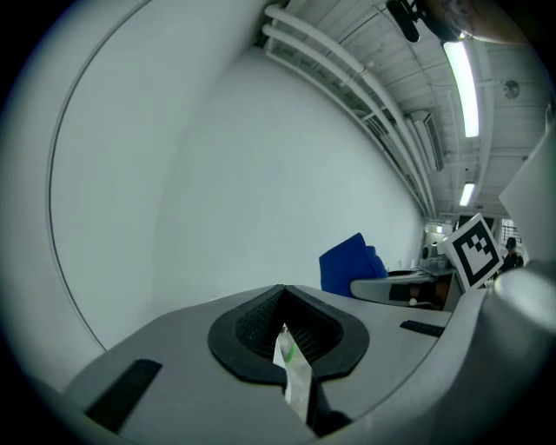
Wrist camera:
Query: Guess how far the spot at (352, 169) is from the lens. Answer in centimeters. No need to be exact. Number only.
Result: 137
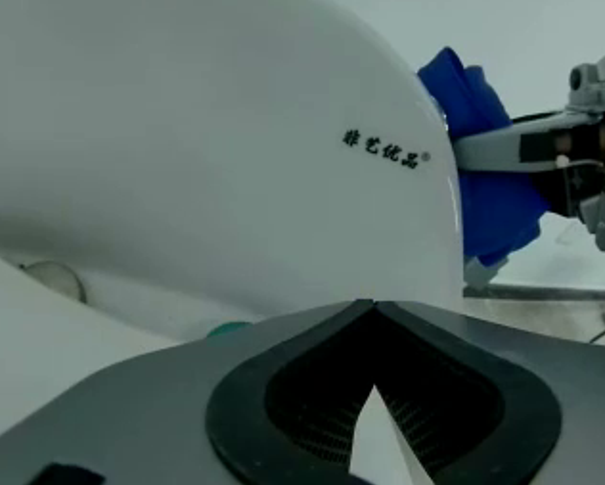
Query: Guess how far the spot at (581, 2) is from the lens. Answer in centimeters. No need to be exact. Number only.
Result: 24
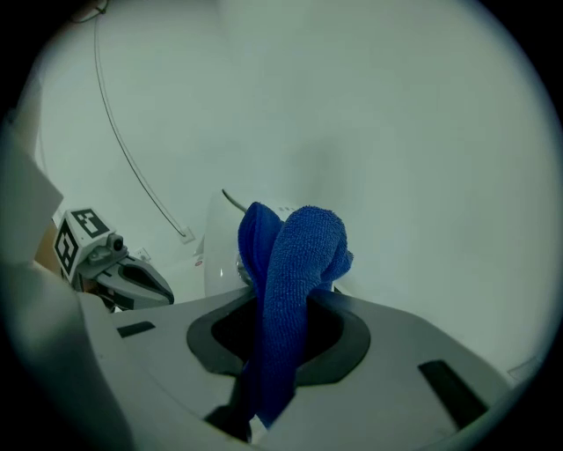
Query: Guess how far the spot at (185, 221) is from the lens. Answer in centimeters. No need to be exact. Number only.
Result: 69
